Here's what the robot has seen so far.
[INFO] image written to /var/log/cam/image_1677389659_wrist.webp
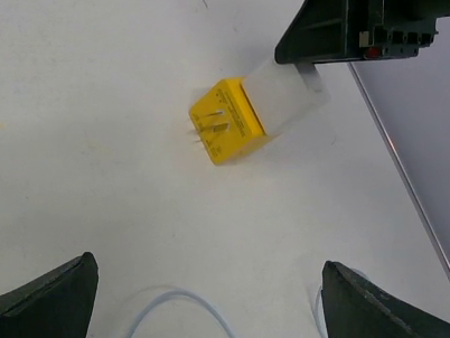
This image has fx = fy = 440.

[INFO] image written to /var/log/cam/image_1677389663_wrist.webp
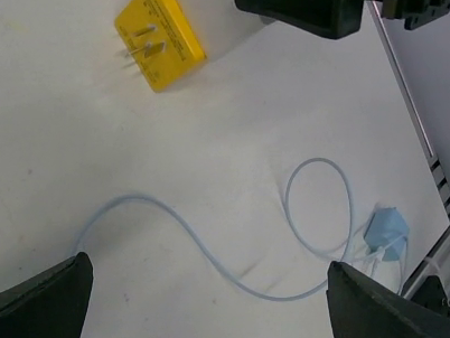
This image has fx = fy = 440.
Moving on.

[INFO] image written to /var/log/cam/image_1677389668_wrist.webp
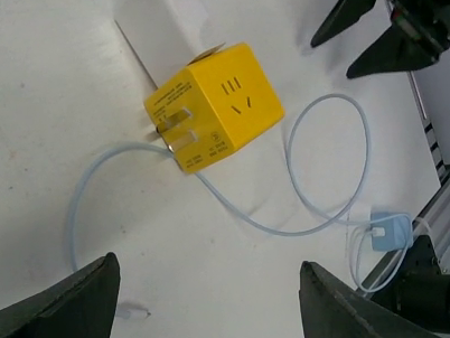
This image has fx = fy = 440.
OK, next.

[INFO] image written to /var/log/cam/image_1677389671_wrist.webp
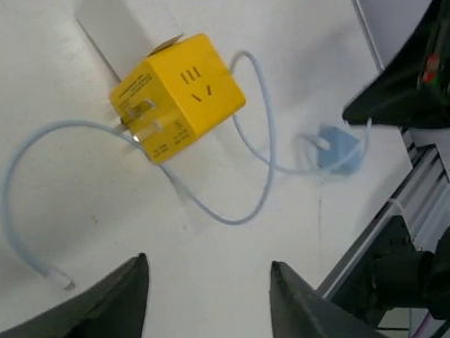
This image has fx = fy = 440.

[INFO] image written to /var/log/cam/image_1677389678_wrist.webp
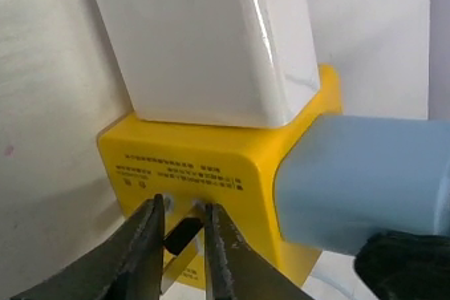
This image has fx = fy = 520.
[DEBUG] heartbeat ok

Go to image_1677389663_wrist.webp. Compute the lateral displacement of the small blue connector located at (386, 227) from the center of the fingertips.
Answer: 0.177 metres right
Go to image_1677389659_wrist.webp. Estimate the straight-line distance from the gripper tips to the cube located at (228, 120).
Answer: 0.262 metres
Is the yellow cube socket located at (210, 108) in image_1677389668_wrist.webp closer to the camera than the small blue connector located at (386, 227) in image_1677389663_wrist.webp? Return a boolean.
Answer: true
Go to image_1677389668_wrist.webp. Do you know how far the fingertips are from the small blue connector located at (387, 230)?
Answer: 0.374 metres
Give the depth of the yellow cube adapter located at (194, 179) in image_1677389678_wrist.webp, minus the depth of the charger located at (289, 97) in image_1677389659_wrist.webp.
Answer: -0.205 metres
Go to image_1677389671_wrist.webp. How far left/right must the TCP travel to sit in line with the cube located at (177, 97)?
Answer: 0.026 metres left
